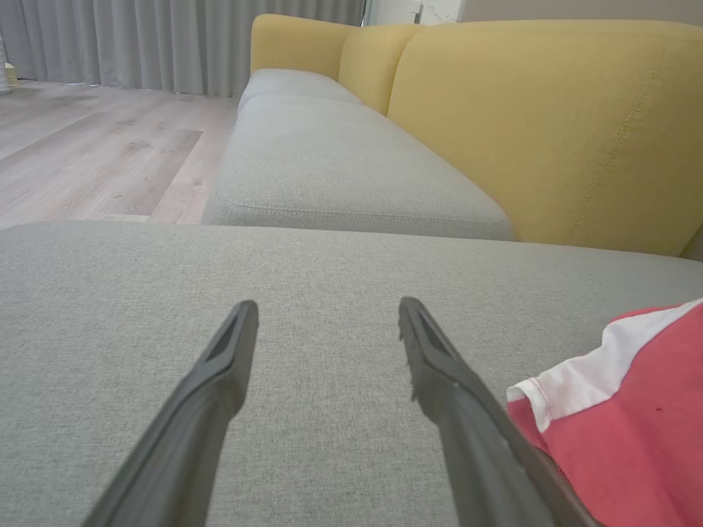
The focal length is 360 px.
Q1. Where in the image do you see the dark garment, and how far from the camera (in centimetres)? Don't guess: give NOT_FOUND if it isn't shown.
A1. NOT_FOUND

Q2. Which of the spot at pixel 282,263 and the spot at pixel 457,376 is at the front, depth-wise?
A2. the spot at pixel 457,376

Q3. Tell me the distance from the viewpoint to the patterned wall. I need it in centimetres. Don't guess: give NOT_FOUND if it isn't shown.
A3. NOT_FOUND

